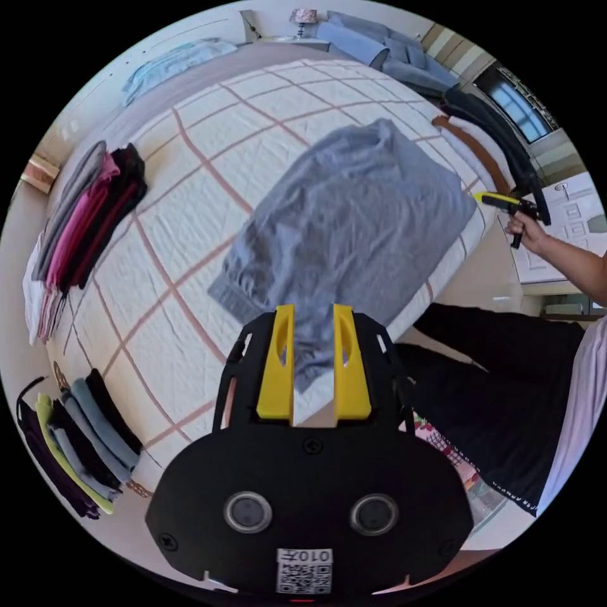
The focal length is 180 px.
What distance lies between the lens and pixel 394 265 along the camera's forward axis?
261mm

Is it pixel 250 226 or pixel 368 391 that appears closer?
pixel 368 391

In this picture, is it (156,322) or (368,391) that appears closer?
(368,391)

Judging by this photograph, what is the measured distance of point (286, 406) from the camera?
64 millimetres

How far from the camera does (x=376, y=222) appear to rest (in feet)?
0.839

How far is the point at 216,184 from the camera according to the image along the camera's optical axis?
0.235m

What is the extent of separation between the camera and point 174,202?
22.9 cm

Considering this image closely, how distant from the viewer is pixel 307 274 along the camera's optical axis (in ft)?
0.793

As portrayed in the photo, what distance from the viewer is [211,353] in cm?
24.0

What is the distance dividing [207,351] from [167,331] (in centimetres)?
8.2

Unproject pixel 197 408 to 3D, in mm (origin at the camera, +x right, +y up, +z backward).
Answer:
(-181, -166, -239)

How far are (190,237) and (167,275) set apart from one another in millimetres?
73

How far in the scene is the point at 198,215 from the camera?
0.769ft

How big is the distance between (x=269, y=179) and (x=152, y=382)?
0.409 m

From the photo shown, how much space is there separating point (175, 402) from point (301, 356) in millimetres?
245

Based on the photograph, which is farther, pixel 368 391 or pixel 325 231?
pixel 325 231

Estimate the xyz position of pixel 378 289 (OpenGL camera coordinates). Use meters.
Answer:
(0.115, 0.033, -0.261)

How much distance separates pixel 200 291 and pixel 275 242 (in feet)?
0.441

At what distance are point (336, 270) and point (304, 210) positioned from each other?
10.4 cm

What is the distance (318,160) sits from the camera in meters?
0.246

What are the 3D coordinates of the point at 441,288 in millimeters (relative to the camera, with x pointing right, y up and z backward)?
(264, 43, -282)
